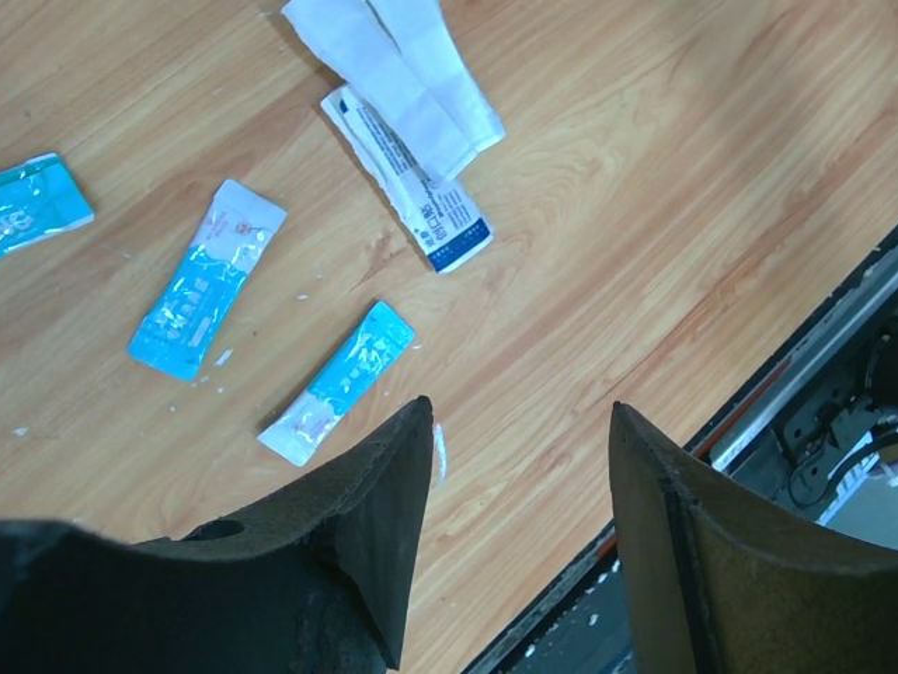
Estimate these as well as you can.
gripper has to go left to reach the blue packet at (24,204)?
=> yes
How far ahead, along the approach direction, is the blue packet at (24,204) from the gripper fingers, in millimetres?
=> ~77 mm
